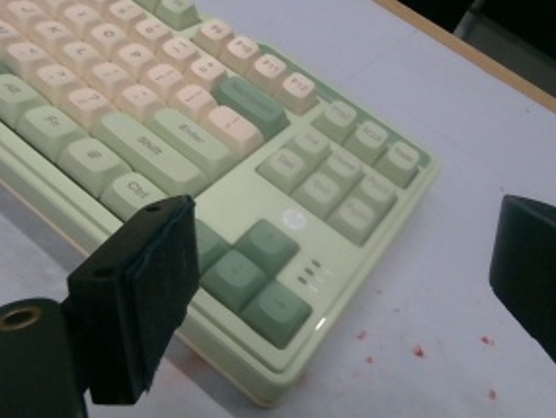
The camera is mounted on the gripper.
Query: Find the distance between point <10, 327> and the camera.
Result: 6.5 centimetres or so.
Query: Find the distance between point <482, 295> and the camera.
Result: 21.5 centimetres or so.
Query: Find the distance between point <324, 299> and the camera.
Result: 16.0 centimetres or so.
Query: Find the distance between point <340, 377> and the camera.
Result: 16.7 centimetres or so.
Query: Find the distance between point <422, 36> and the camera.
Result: 40.5 centimetres or so.
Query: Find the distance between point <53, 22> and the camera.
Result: 21.1 centimetres or so.
